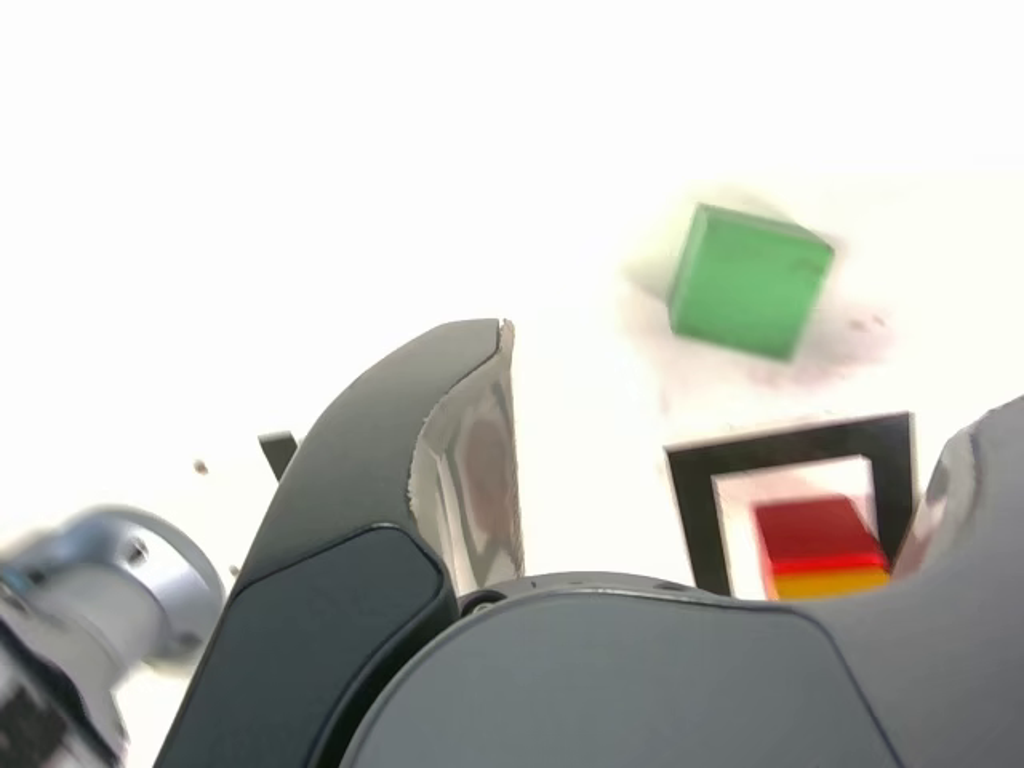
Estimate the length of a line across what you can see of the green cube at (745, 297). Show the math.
Physical span ≈ 4.2 cm
Edge pixels: (733, 346), (765, 220)
Apparent span = sqrt((765 - 733)^2 + (346 - 220)^2) = 130 px
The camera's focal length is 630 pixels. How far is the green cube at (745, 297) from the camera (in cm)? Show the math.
Distance = focal length * physical span / apparent span = 630 * 4.2 / 130 = 20.4 cm
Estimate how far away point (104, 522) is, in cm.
33.7
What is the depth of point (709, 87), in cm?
21.4
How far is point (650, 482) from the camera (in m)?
0.28
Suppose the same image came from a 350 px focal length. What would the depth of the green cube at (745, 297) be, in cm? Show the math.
Distance = focal length * physical span / apparent span = 350 * 4.2 / 130 = 11.3 cm
